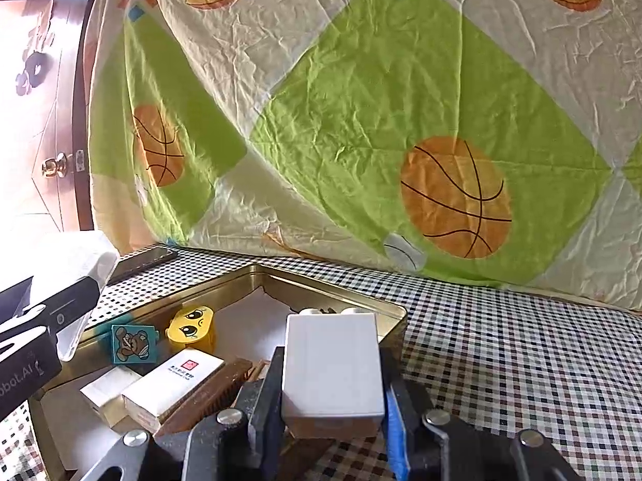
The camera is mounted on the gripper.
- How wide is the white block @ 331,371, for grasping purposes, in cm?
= 3.1
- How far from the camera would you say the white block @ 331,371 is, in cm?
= 9.7
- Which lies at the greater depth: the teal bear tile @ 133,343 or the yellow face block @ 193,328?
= yellow face block
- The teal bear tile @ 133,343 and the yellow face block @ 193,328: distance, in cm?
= 5.6
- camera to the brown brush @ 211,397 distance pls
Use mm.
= 190
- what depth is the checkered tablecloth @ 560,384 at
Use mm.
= 233
